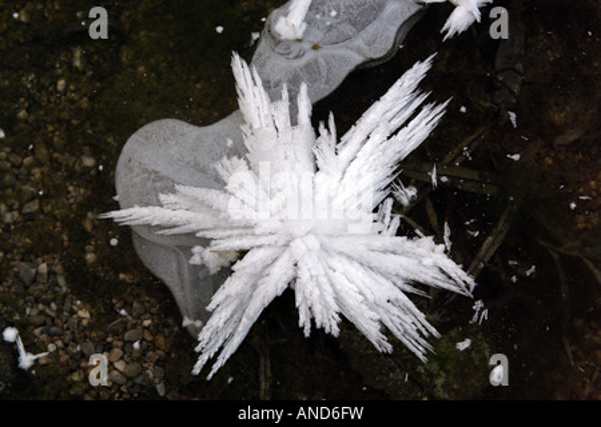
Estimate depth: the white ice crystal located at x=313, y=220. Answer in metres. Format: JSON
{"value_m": 0.244}

